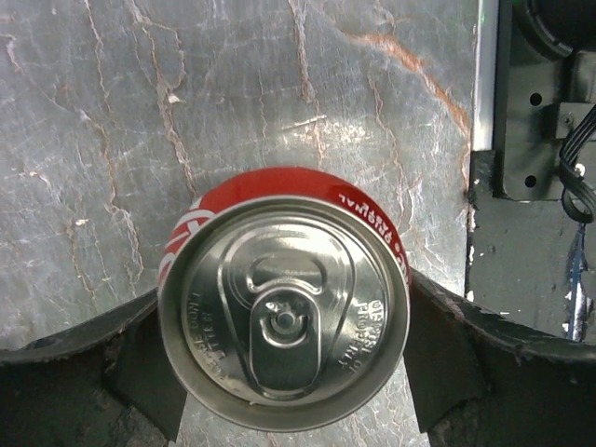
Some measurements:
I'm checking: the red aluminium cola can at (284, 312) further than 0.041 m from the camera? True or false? True.
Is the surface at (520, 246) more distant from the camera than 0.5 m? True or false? False.
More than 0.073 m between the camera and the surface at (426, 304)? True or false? True.
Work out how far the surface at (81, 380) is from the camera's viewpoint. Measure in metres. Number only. 0.064
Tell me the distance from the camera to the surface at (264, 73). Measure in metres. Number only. 0.179
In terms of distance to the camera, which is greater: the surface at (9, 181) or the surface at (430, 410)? surface at (9, 181)
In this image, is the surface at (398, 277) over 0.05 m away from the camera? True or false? True.
